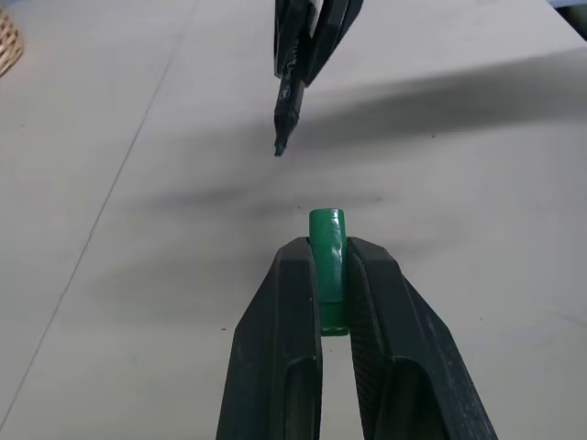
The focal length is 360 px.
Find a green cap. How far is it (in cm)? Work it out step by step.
Pixel: (326, 240)
Opposite edges: (327, 208), (329, 334)
Size in pixels = √((329 − 327)² + (334 − 208)²) = 126 px
Real size ≈ 3.3 cm
Depth = focal length × real size ÷ size in pixels = 360 × 3.3 ÷ 126 = 9.4 cm
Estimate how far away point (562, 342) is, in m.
0.153
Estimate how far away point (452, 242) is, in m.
0.191
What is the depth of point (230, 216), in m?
0.230
